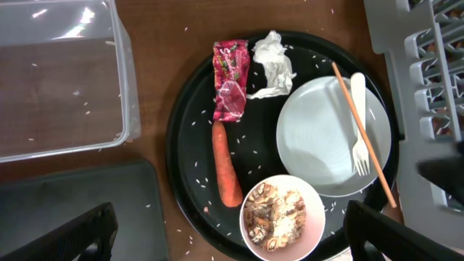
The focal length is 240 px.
Operator: L/R offset to the white tissue from the tips? Use inches. Number only. Use signs: + is right.
Robot: +2.4
Operator: Say whether the pale plate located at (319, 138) is less than 6 inches from the pincer tips. (Y/N)
Robot: N
Operator: How far left or right of the fingertips is the round black tray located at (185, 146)? Use inches. Number only. Count right as positive.
Robot: -2.8
Operator: To get the tool pointing straight at the white bowl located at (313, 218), which way do I go and by how much? Use inches. Number only. Positive means right and down.
Robot: +4.7, +7.6
Operator: side-to-side offset of the wooden chopstick from fingertips
Use inches. Number only. Positive means right.
Robot: +7.9
Operator: The distance from the gripper fingertips to the orange carrot stick is what? Use inches. Number only.
Robot: 9.8
Operator: how far ahead along the gripper direction is the white bowl
Use inches. Number only.
Robot: 7.1
